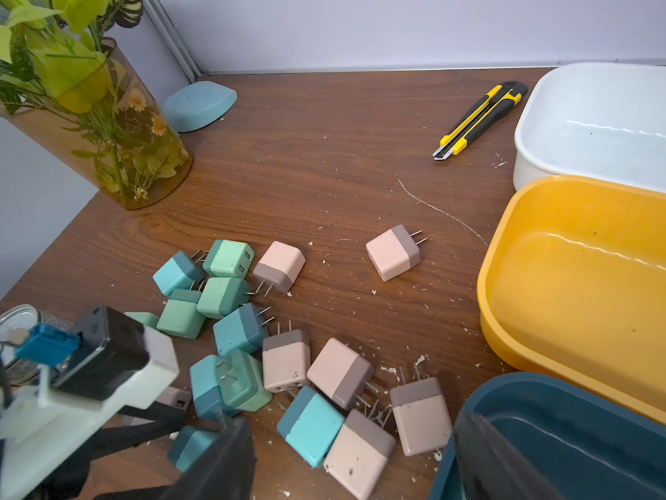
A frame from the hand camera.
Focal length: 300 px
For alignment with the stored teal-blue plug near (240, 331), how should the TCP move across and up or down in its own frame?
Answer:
Left by 11.5 centimetres, then down by 11.1 centimetres.
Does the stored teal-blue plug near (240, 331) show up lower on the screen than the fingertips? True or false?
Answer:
False.
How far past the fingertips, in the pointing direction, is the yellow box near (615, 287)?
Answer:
Roughly 17.6 centimetres.
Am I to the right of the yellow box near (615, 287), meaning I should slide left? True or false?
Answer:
False.
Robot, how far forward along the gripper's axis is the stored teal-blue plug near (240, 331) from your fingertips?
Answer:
Roughly 18.9 centimetres.
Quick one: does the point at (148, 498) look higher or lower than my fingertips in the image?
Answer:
Lower.
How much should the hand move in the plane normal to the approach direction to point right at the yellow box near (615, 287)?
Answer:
Right by 24.6 centimetres, then down by 5.0 centimetres.
